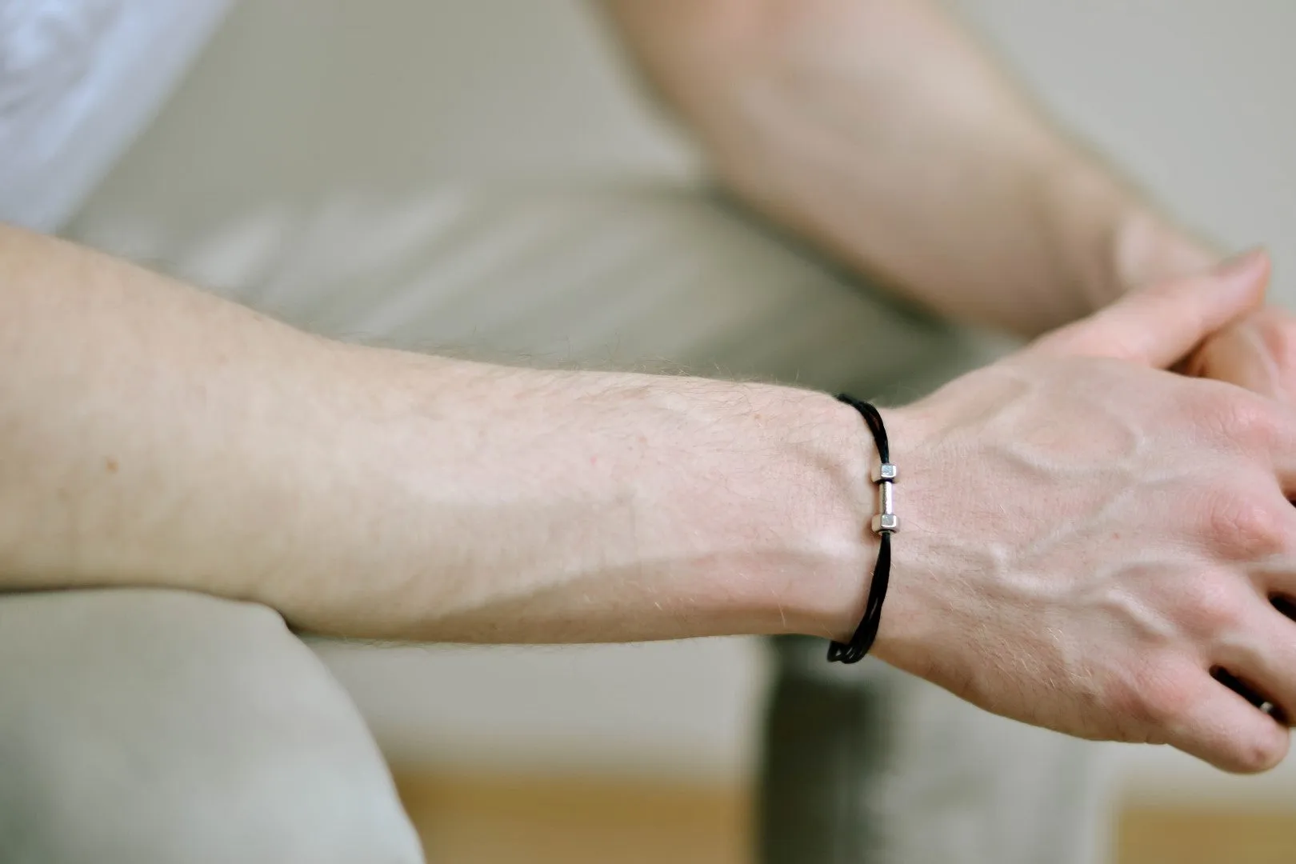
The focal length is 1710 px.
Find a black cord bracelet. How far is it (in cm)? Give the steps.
Position in the image: (883, 530)
Endpoints: (857, 662), (875, 408)
Span in the image = sqrt((875 - 857)^2 + (662 - 408)^2) = 255 px
Physical span ≈ 6.5 cm
Distance from the camera = focal length * physical span / span in the image = 1710 * 6.5 / 255 = 43.6 cm
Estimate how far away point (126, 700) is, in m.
0.342
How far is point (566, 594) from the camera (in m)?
0.426
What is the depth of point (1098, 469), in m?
0.445
